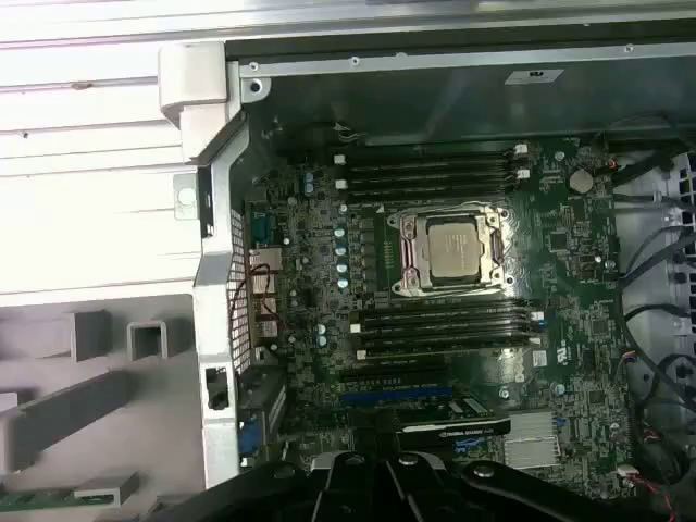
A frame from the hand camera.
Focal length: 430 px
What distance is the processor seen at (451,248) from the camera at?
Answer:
14 in
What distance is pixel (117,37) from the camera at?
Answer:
15 in
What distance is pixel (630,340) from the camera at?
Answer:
14 in
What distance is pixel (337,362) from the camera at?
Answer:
14 in
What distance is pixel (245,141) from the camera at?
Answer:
9 in
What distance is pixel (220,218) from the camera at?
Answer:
9 in
